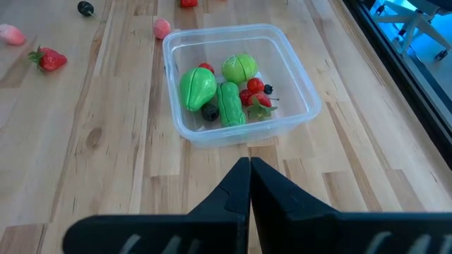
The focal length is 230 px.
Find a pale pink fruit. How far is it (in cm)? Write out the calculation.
Pixel: (11, 34)
Endpoints: (12, 26), (12, 44)
Size in the image = 44 − 26 = 18 px
Physical size ≈ 2.7 cm
Depth = focal length × physical size / size in the image = 230 × 2.7 / 18 = 34.5 cm
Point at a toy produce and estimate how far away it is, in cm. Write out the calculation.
Pixel: (198, 82)
Endpoints: (198, 68), (198, 109)
Size in the image = 109 − 68 = 41 px
Physical size ≈ 5.6 cm
Depth = focal length × physical size / size in the image = 230 × 5.6 / 41 = 31.4 cm
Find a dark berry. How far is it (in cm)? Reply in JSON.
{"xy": [209, 109], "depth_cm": 31.5}
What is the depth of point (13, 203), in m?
0.248
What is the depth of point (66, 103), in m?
0.318
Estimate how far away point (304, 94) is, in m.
0.287
